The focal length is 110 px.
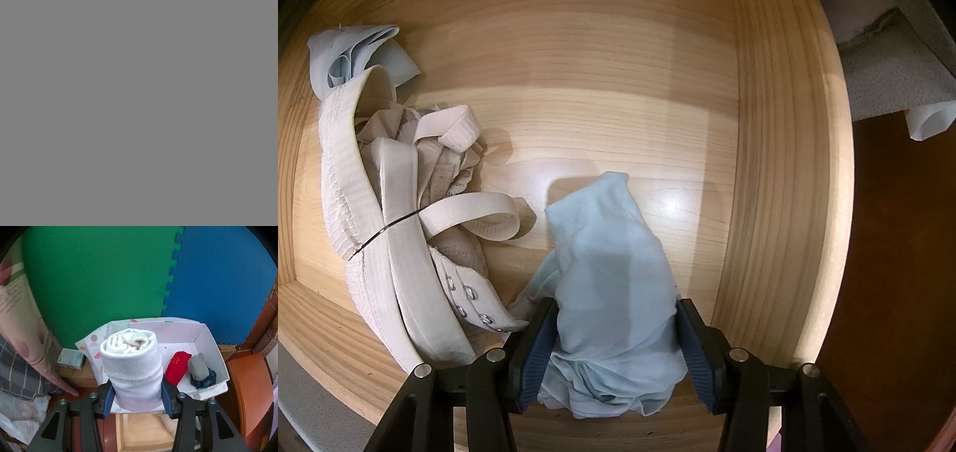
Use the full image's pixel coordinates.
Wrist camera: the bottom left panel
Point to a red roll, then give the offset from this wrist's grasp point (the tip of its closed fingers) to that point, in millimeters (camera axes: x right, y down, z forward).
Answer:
(177, 366), offset (121, 30, 171)

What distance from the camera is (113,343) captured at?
0.285 ft

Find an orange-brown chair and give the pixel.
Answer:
(250, 391)

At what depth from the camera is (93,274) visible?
12.84 inches

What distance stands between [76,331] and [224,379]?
71.3 centimetres

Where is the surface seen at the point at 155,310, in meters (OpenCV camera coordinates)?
(0.086, -0.169, 0.487)

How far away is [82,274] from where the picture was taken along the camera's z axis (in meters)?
0.312

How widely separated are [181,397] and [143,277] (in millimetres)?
418

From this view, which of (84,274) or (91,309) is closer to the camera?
(84,274)

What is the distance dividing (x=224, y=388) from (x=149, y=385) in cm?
42.4

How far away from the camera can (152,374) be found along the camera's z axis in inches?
3.30

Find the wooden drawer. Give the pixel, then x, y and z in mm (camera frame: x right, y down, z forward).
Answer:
(139, 434), at (8, 366, 325)

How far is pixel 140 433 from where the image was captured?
1.082 feet

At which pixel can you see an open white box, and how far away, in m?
(210, 337), 0.309 m

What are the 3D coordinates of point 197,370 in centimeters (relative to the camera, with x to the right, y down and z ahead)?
(17.6, 7.4, 27.1)

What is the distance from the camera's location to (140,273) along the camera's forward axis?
0.342 metres

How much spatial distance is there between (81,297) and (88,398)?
467 millimetres

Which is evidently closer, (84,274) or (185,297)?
(84,274)

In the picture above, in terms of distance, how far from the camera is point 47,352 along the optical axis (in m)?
0.389

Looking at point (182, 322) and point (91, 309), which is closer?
point (182, 322)

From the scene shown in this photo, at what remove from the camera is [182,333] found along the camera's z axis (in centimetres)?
37.7

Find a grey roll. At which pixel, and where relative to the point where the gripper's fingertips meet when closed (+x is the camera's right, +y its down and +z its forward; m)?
(198, 366), offset (0.181, 0.029, 0.145)
